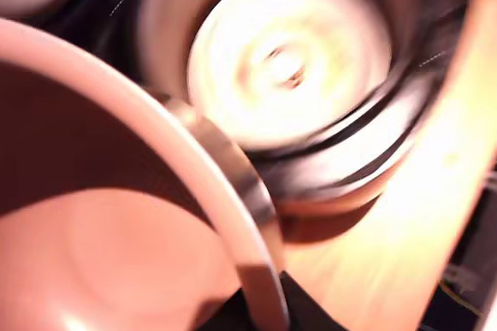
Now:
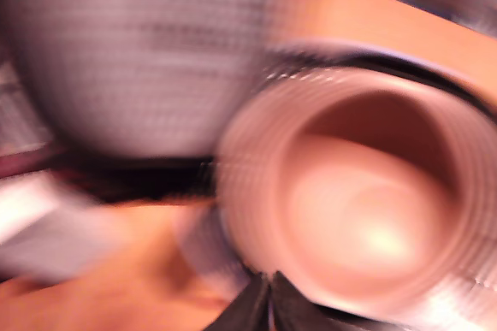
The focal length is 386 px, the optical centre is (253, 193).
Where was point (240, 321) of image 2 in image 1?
on the gripper
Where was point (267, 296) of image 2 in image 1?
on the gripper
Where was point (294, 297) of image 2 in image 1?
on the gripper
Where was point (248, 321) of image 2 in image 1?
on the gripper
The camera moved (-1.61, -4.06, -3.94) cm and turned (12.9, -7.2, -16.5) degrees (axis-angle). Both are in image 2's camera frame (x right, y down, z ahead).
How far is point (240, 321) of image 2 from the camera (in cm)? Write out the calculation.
In image 1: it moves with the camera, so can't triangulate
Depth by eye: about 9.6 cm
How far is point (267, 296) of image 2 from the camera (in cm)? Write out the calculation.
In image 1: it moves with the camera, so can't triangulate
Depth by eye: about 11.6 cm
